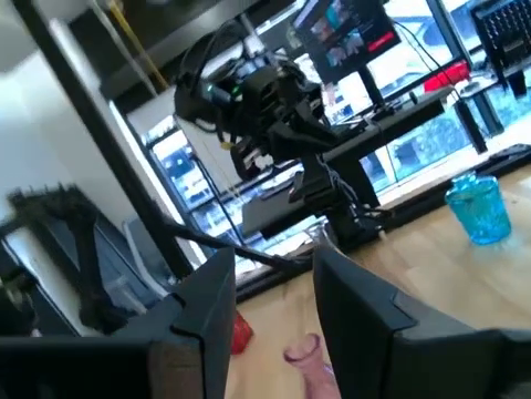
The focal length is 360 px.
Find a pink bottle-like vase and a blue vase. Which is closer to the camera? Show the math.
Pink bottle-like vase: pixel (304, 353), depth ≈ 31.4 cm
Blue vase: pixel (474, 197), depth ≈ 49.9 cm
Depths: 31.4 < 49.9
Answer: pink bottle-like vase
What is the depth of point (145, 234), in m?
2.339
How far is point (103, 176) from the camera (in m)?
3.404
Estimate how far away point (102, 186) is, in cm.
341.9
